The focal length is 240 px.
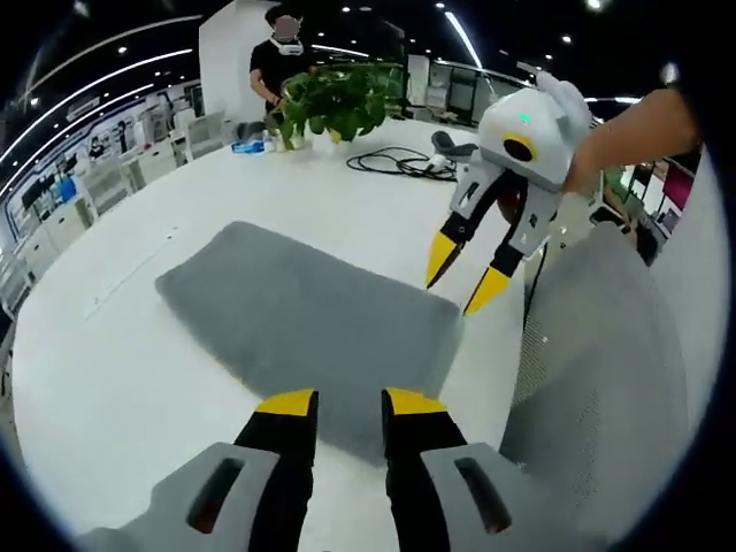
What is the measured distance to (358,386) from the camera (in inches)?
8.14

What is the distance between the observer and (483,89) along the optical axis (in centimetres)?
438.5

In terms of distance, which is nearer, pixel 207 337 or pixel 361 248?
pixel 207 337

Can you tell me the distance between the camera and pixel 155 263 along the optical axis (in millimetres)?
314

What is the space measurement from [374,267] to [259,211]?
0.862ft

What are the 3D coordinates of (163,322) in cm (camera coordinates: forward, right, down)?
(23.6, -25.4, 5.4)

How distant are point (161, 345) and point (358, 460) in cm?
25.3

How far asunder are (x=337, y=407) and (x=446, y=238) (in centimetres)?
17.7

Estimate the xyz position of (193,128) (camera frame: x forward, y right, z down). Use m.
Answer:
(1.708, -1.734, -1.583)

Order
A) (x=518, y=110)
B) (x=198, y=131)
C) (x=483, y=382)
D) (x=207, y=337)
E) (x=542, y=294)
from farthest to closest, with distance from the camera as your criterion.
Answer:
(x=198, y=131) > (x=542, y=294) > (x=207, y=337) > (x=483, y=382) > (x=518, y=110)

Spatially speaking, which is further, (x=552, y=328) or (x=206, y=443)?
(x=552, y=328)

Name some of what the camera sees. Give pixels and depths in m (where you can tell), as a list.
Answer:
- grey towel (309, 322): 0.255 m
- person (281, 58)
- white table (104, 380)
- potted plant (334, 104): 0.531 m

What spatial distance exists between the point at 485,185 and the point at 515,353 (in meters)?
0.186

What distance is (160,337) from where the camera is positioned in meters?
0.220

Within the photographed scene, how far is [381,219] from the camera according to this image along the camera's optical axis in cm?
41.0

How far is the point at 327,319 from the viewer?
10.23 inches

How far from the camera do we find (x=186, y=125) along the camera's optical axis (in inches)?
64.02

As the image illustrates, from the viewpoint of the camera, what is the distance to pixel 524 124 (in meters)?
0.112
